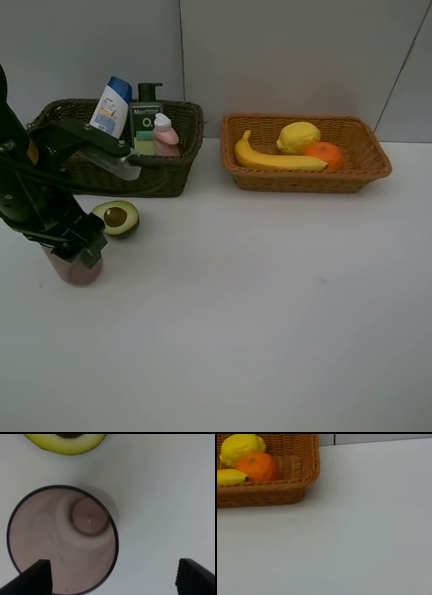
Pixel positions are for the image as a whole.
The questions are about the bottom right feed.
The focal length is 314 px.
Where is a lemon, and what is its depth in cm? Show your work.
Location: (242, 449)
Edge pixels: (220, 458), (260, 437)
Apparent size = sqrt((260 - 220)^2 + (458 - 437)^2) = 45 px
Physical size ≈ 8.5 cm
Depth = focal length * physical size / apparent size = 314 * 8.5 / 45 = 59.3 cm
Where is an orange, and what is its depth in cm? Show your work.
Location: (258, 466)
Edge pixels: (235, 468), (276, 465)
Apparent size = sqrt((276 - 235)^2 + (468 - 465)^2) = 41 px
Physical size ≈ 7.1 cm
Depth = focal length * physical size / apparent size = 314 * 7.1 / 41 = 54.4 cm
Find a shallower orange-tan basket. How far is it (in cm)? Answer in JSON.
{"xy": [301, 465], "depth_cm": 61.2}
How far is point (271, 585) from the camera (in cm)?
45.0
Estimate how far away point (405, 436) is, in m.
0.653
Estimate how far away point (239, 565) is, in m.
0.482
